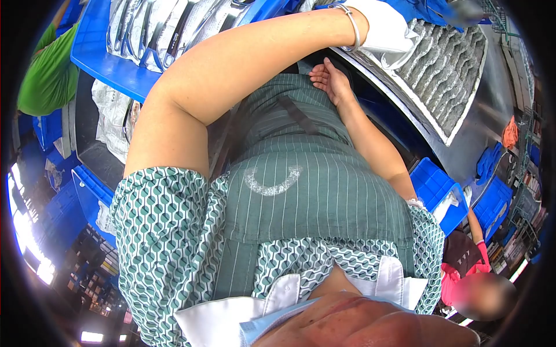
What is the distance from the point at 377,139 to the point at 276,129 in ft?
0.687

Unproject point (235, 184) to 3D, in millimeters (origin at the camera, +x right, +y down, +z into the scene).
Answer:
(-47, 18, 181)

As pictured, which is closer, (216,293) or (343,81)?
(216,293)

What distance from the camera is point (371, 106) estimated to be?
0.919 m

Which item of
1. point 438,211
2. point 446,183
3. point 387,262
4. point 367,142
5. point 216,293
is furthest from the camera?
point 438,211

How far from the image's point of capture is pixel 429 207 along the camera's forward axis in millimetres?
424

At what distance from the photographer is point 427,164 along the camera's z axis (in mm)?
522

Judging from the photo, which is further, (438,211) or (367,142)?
(438,211)

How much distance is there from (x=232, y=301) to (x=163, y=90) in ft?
0.626

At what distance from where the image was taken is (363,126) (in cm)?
33.8

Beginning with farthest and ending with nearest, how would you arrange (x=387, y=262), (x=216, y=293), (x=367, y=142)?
1. (x=367, y=142)
2. (x=387, y=262)
3. (x=216, y=293)

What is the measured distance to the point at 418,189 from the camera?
496 millimetres

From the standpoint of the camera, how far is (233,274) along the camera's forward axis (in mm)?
122

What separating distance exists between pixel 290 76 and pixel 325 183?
37.7cm

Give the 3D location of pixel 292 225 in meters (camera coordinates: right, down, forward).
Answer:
(0.010, 0.052, 0.151)

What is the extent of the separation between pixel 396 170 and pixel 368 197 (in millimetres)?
185

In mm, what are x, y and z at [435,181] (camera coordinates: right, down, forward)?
(544, 48, 452)

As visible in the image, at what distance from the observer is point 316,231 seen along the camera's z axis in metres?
0.153

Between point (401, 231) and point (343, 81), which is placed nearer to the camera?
point (401, 231)

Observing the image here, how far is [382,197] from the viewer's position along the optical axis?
0.582 feet

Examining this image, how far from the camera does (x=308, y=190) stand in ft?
0.570

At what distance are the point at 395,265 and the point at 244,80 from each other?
0.758 ft

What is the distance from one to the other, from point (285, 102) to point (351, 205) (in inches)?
11.71
